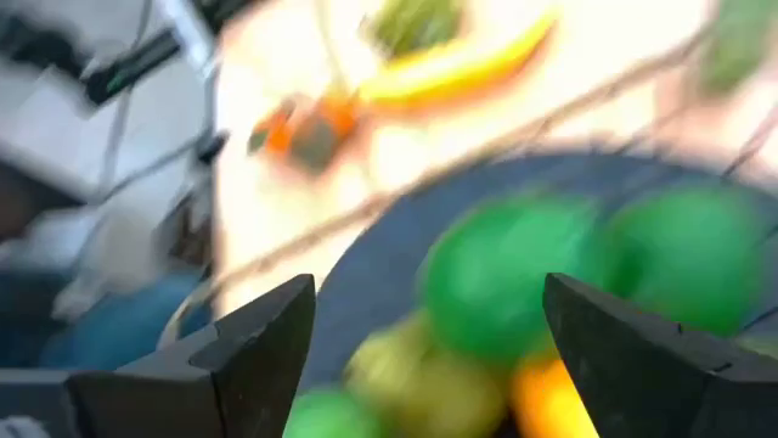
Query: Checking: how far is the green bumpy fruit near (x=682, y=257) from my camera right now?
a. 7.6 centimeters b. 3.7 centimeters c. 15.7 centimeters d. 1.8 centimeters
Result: c
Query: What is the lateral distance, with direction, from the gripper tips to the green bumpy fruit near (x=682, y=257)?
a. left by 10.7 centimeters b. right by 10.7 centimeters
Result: b
